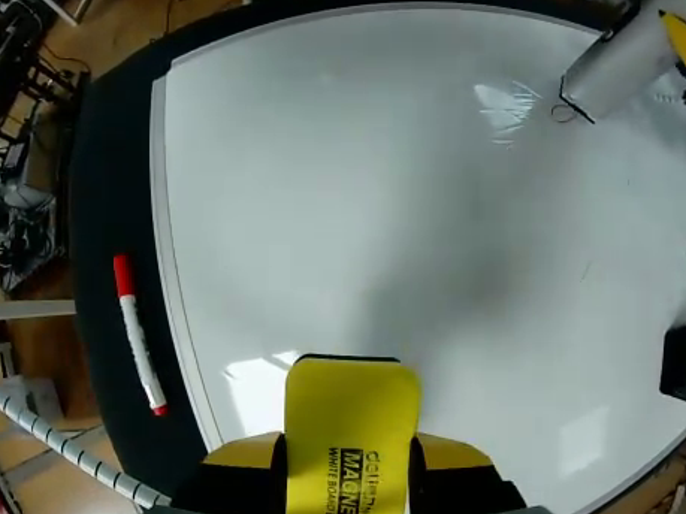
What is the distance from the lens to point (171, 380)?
0.221 meters

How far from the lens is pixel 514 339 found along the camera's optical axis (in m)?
0.209

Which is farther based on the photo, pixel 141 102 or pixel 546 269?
pixel 141 102

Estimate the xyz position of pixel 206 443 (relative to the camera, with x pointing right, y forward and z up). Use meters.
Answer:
(-0.115, 0.209, -0.149)

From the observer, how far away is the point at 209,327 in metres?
0.221

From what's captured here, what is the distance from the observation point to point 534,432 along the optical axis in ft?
0.645

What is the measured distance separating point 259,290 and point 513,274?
19.1 centimetres

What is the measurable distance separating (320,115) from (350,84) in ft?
0.135

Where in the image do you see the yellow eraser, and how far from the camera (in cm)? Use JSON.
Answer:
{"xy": [351, 399], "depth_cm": 9.6}

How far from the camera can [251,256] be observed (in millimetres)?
226

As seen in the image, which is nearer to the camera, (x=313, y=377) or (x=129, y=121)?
(x=313, y=377)

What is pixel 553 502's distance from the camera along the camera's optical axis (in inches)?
7.19

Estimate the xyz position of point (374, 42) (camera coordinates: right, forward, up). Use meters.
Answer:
(0.028, 0.249, 0.206)

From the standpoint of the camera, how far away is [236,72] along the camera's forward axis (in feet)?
0.825

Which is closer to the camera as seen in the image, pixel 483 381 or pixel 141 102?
pixel 483 381

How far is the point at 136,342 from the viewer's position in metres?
0.217

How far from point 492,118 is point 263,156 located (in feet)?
0.635

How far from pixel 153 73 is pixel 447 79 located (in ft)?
1.001
